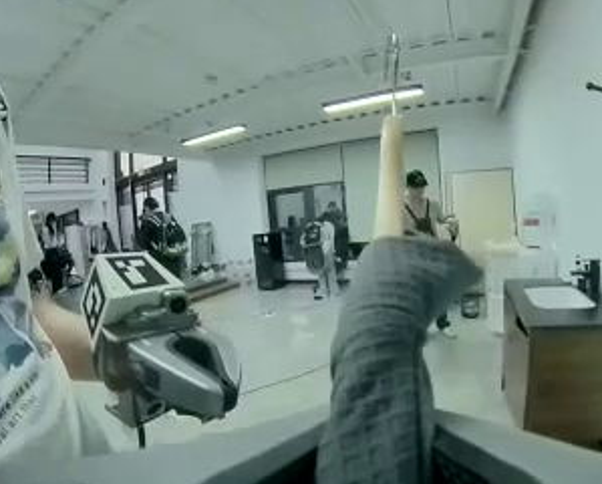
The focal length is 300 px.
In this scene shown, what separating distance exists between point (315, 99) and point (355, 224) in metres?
2.051

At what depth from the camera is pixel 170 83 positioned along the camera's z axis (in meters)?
3.396

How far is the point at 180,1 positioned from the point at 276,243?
415.5 cm

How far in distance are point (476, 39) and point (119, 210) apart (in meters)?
6.738

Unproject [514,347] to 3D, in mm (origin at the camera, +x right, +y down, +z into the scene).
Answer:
(1033, 540, 1212)

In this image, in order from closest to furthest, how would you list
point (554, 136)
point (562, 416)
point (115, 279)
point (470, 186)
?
point (115, 279) → point (562, 416) → point (554, 136) → point (470, 186)

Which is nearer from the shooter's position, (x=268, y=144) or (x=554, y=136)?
(x=554, y=136)

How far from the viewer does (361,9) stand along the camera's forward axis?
84.60 inches

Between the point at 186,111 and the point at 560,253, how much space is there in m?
4.943

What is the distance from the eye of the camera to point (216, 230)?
6027 millimetres

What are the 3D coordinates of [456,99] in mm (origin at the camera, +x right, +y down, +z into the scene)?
(2138, -2093, 3749)

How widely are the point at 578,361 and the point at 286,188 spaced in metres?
4.941

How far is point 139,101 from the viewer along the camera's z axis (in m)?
3.783

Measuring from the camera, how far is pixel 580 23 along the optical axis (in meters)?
0.995

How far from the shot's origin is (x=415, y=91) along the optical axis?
304.2cm

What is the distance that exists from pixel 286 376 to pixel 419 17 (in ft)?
10.771

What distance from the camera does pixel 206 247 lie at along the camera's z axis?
6201mm

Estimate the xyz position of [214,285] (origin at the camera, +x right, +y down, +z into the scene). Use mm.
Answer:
(-1622, 793, 5749)

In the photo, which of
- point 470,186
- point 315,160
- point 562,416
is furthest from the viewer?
point 315,160

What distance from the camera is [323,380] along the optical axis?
223.3 centimetres

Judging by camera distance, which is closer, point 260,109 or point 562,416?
point 562,416

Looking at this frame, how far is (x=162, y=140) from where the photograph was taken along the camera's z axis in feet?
16.435

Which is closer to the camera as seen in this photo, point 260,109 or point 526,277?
point 526,277
